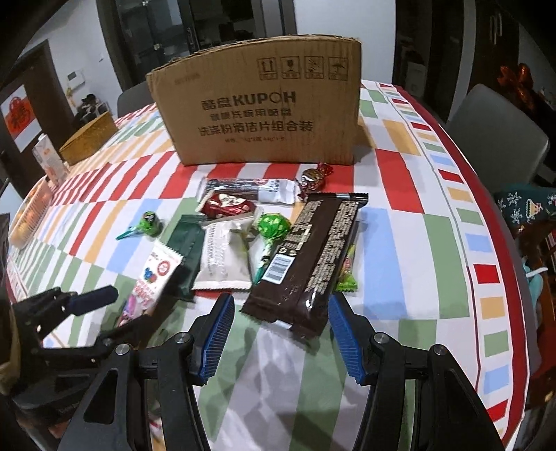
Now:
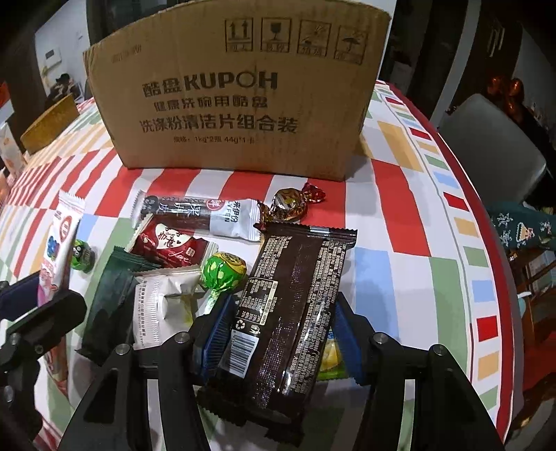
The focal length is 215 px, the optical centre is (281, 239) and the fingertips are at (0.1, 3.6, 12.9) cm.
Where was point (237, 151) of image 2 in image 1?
[272, 146]
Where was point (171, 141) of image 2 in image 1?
[223, 142]
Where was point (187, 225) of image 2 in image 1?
[241, 196]
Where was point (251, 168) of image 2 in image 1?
[283, 158]
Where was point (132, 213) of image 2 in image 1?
[197, 193]
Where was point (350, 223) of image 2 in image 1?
[357, 191]
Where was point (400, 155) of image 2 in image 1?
[400, 144]
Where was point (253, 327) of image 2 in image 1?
[291, 252]
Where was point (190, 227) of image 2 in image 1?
[244, 197]
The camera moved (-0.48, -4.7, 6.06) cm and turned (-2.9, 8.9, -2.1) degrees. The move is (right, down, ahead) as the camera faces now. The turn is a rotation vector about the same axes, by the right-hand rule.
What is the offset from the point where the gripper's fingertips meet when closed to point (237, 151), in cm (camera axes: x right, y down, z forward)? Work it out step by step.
In image 1: (272, 146)
Lens distortion: too large to triangulate
Depth by eye ≈ 16.4 cm
Right of the camera ≈ -3.6 cm
Down from the camera ≈ -7.3 cm
Offset = (right, down, depth) − fingertips = (-3.6, -7.3, 16.4) − (0.1, 3.6, 12.9) = (-3.7, -10.9, 3.5) cm
Would the fingertips close on that exact spot? no
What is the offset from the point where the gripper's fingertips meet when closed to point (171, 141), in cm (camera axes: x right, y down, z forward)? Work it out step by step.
In image 1: (223, 142)
Lens distortion: too large to triangulate
Depth by eye ≈ 15.5 cm
Right of the camera ≈ -9.5 cm
Down from the camera ≈ -8.5 cm
Offset = (right, down, depth) − fingertips = (-9.5, -8.5, 15.5) − (0.1, 3.6, 12.9) = (-9.6, -12.1, 2.6) cm
Would the fingertips close on that exact spot? no
